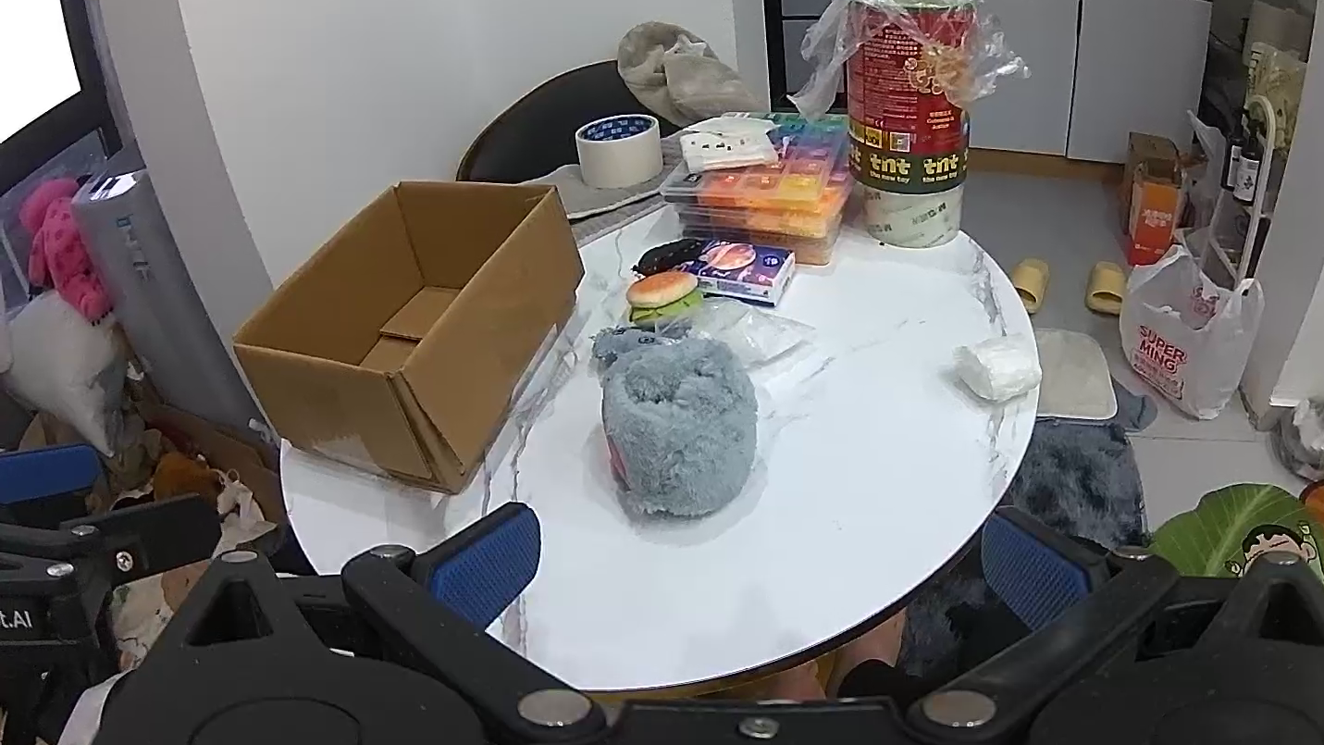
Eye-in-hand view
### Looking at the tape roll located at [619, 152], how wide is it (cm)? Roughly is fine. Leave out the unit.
8

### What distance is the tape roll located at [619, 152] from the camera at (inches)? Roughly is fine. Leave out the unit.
25

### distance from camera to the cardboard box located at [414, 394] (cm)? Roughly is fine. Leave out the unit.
32

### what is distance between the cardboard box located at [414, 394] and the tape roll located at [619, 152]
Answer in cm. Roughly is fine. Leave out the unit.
39

